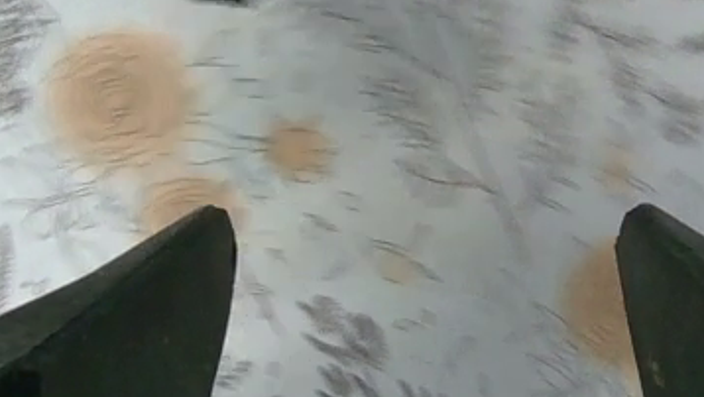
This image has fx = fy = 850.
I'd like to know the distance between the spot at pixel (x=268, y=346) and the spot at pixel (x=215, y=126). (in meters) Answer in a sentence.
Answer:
The estimated distance from the spot at pixel (x=215, y=126) to the spot at pixel (x=268, y=346) is 0.070 meters.
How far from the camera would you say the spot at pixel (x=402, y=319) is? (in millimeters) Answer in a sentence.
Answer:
The distance between the lens and the spot at pixel (x=402, y=319) is 272 millimeters.
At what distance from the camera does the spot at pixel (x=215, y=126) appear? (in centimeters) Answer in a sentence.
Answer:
In this image, the depth of the spot at pixel (x=215, y=126) is roughly 25.9 centimeters.
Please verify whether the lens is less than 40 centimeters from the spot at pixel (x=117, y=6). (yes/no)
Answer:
Yes.
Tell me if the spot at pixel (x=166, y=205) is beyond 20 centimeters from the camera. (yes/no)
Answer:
Yes.
